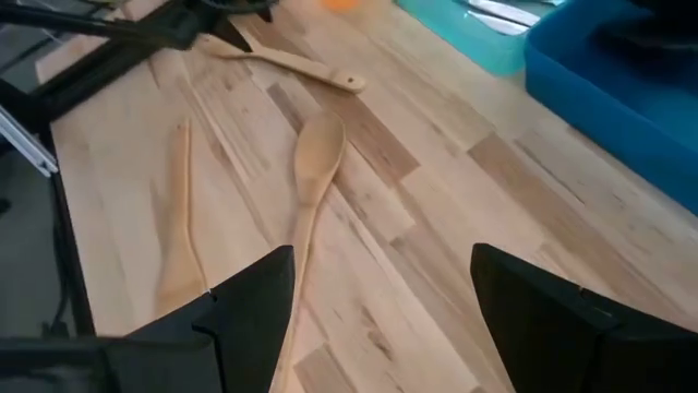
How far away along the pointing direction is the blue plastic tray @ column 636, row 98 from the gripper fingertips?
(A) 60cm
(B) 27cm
(B)
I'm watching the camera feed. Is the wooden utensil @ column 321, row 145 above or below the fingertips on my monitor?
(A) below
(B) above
(B)
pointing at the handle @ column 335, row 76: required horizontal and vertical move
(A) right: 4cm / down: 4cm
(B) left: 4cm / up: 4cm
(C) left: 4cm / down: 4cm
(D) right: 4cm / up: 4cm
(B)
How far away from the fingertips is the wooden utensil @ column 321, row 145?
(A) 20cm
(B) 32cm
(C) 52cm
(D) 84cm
(B)
